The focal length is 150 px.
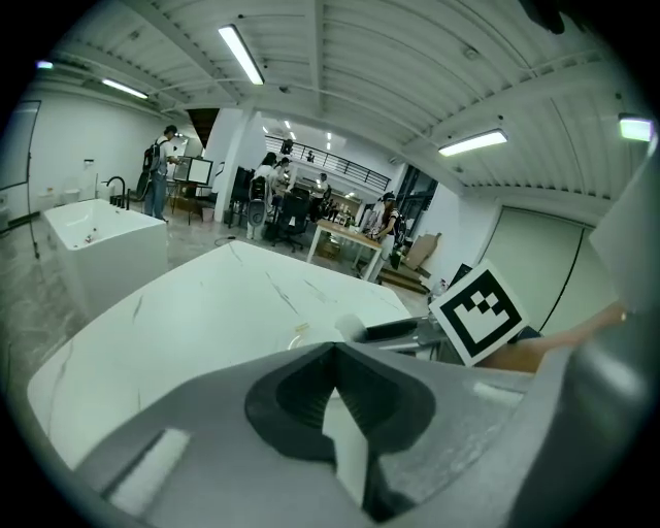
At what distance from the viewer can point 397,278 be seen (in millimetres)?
3312

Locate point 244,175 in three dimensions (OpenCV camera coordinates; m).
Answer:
(-2.135, -2.203, 3.224)

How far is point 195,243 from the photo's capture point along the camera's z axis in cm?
179.3

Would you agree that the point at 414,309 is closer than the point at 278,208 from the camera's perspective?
Yes

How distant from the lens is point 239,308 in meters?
0.274

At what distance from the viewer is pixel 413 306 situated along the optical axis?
2.545 m

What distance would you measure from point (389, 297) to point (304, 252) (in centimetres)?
259.6

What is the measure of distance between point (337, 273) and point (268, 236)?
2.820 m

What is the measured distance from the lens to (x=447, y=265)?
3229 millimetres

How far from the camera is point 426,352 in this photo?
0.417 ft

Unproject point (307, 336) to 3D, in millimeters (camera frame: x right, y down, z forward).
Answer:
(-46, 137, 280)

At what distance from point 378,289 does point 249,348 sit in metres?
0.519

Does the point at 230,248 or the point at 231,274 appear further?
the point at 230,248

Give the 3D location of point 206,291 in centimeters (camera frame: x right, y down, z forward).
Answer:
(-26.1, 5.4, 27.2)

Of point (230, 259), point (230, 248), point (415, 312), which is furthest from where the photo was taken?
point (415, 312)

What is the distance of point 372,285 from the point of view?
63.4 cm

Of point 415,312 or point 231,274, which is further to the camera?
point 415,312

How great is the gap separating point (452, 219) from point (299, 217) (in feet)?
12.193

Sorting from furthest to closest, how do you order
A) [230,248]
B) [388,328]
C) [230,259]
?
[230,248] → [230,259] → [388,328]

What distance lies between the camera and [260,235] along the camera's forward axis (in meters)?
2.830

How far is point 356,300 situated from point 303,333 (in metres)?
0.233

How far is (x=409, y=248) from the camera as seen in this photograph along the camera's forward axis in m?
4.640

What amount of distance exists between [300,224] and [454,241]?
3.526 metres
